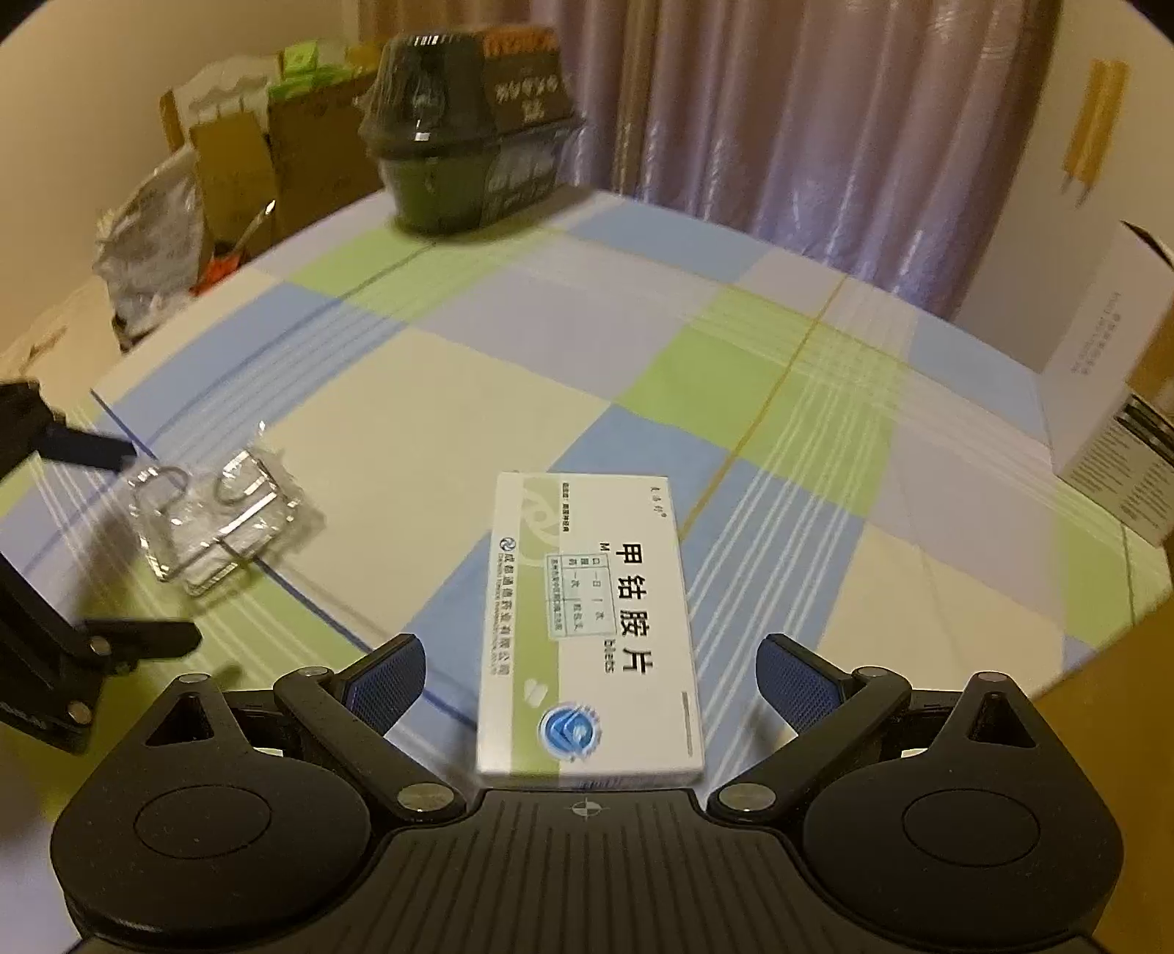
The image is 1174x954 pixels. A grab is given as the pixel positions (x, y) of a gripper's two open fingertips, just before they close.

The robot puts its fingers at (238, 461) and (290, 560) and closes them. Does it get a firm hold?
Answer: Yes

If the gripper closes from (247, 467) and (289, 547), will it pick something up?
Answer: Yes

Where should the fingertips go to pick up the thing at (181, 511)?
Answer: [[145, 562], [295, 465]]

